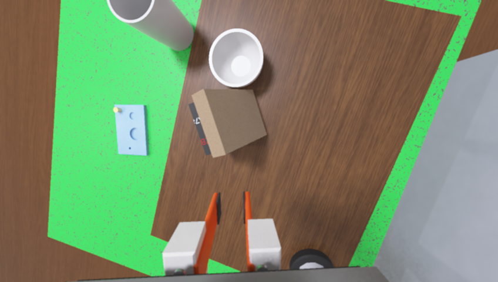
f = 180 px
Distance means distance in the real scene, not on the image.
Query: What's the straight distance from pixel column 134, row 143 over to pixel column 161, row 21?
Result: Approx. 25.7 cm
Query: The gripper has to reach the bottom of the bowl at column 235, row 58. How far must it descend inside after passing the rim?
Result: Approx. 4.6 cm
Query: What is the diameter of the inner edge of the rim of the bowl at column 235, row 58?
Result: Approx. 8.3 cm
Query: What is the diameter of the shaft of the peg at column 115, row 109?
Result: Approx. 1.0 cm
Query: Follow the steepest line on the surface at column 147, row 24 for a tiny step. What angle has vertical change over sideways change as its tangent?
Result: Approx. 89°
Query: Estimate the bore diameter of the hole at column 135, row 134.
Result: Approx. 2.8 cm
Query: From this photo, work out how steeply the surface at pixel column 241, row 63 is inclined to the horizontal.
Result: Approx. 0°
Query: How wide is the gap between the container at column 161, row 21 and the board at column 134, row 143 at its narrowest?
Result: Approx. 13.0 cm
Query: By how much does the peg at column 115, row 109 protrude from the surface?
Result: Approx. 1.1 cm
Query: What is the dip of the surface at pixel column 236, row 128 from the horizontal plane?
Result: Approx. 67°
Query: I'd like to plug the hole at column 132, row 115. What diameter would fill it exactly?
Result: Approx. 1.6 cm
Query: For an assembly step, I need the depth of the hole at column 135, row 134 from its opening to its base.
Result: Approx. 0.5 cm
